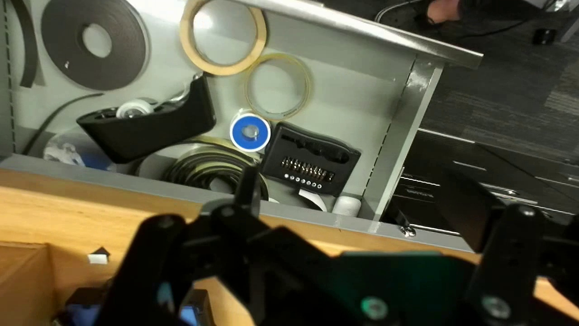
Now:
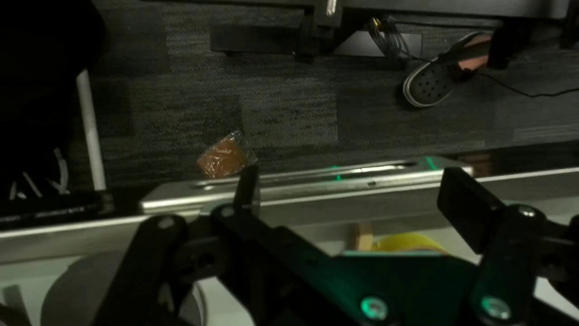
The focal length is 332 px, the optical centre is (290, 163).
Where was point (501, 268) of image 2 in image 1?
on the gripper
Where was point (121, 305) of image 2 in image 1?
on the gripper
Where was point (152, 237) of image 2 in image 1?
on the gripper
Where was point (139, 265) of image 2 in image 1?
on the gripper
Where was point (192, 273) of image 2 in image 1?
on the gripper
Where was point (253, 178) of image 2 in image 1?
on the gripper
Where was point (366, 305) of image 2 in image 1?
on the gripper
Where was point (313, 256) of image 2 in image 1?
on the gripper
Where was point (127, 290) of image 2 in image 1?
on the gripper
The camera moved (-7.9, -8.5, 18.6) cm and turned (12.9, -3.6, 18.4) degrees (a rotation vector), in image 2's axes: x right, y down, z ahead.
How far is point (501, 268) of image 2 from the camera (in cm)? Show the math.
Match in image 1: it moves with the camera, so can't triangulate
Depth ~ 8.0 cm
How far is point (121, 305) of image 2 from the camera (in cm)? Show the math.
Match in image 1: it moves with the camera, so can't triangulate
Depth ~ 7.4 cm
